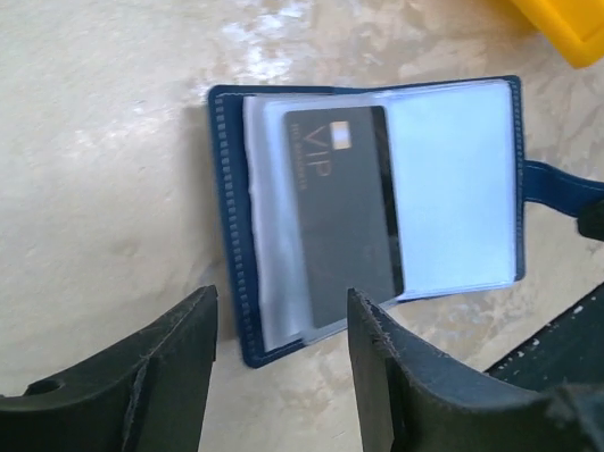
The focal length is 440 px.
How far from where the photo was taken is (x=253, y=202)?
16.4 centimetres

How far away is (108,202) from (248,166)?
0.171ft

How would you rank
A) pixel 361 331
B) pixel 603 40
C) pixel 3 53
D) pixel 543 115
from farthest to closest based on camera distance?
pixel 543 115 > pixel 603 40 > pixel 3 53 > pixel 361 331

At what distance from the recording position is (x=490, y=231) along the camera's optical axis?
22.0 centimetres

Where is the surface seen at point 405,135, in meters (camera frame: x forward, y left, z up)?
(0.198, -0.046, 0.040)

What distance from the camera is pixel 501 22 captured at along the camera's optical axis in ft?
0.78

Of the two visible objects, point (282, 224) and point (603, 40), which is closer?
point (282, 224)

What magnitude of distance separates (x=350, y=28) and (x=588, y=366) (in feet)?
0.85

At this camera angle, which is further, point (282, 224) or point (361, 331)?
point (282, 224)

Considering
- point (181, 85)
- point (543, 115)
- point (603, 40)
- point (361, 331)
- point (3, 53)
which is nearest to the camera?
point (361, 331)

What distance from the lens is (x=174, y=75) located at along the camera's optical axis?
167mm

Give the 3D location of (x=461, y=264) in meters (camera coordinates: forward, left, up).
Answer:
(0.217, -0.078, -0.019)

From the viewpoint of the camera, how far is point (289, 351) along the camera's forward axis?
0.18 meters

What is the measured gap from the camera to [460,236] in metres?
0.21

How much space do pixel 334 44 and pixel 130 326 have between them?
145 mm

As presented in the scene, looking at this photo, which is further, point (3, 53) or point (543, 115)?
point (543, 115)

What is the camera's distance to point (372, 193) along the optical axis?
18.8 centimetres

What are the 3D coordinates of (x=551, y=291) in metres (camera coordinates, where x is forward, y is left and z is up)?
(0.271, -0.154, -0.040)

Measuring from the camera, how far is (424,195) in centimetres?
20.4

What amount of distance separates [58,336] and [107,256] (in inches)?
1.29

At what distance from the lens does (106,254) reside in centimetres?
16.1

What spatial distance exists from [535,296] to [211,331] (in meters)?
0.21

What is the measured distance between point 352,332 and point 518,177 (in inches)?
5.33
